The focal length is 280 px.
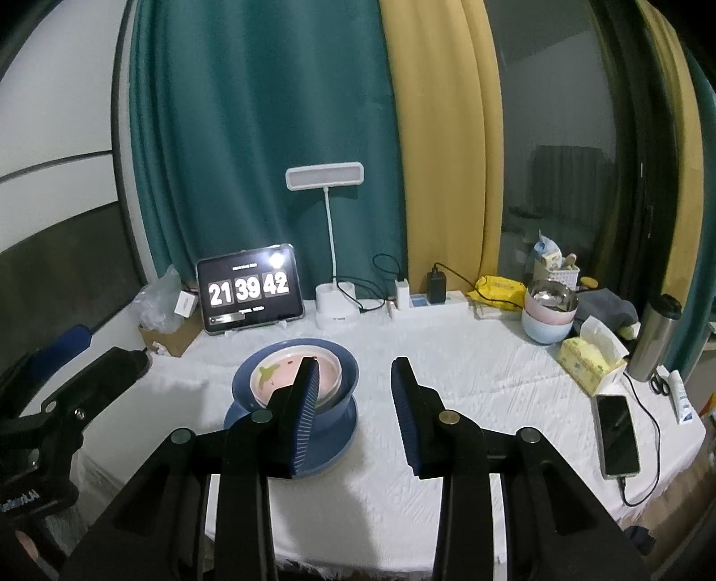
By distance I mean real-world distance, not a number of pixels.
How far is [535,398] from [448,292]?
36.6cm

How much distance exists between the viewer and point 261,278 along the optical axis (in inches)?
24.66

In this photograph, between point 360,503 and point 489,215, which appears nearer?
point 360,503

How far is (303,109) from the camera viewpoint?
497mm

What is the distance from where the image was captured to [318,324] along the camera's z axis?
0.622 metres

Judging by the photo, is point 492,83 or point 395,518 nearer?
point 395,518

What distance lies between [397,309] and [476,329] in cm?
18.5

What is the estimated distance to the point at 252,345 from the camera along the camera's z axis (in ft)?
1.847

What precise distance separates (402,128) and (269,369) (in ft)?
1.710

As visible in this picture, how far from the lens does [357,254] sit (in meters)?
0.656

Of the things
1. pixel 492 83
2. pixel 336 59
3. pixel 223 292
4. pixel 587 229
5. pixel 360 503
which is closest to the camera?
pixel 360 503

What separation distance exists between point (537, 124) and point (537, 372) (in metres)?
0.872

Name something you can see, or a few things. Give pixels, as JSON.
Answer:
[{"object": "steel flask", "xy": [656, 342]}, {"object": "phone", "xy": [619, 436]}, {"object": "tissue box", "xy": [591, 362]}]

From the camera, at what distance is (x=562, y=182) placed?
2.689 feet

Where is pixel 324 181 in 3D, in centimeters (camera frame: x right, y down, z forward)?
(-6.1, -22.0, 51.7)

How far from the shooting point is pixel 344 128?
1.721 feet

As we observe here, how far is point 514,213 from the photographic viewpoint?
0.817 metres

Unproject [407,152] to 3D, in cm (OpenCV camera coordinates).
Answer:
(11.0, -29.2, 52.1)
